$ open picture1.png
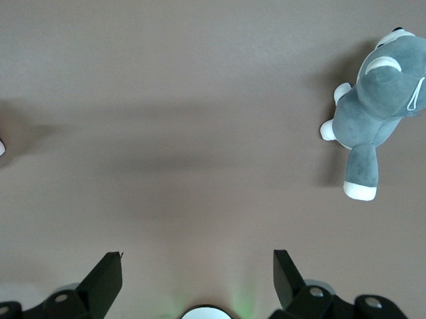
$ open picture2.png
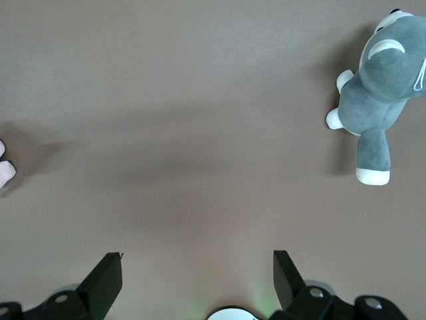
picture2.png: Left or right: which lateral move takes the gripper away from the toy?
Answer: left
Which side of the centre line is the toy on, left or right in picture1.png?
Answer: right
